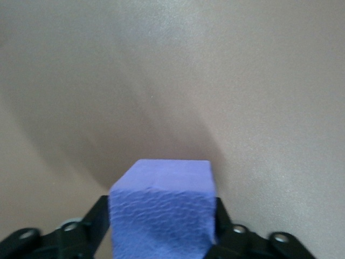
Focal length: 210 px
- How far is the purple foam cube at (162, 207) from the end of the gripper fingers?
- 5.6cm
